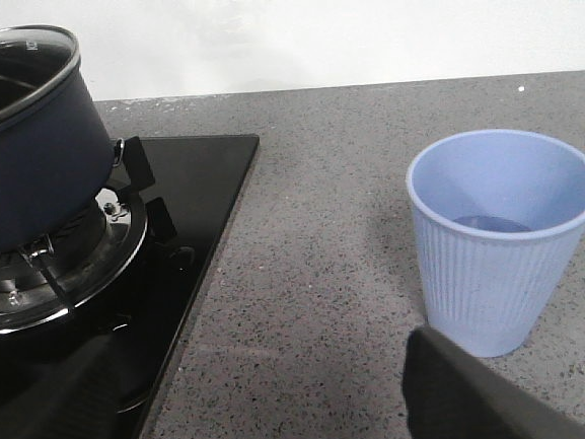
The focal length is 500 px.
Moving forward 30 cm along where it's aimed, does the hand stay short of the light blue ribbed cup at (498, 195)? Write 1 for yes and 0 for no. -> 0
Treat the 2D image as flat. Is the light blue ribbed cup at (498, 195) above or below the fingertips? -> above
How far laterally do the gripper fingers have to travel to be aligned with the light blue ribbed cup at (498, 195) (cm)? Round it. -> right: 13 cm
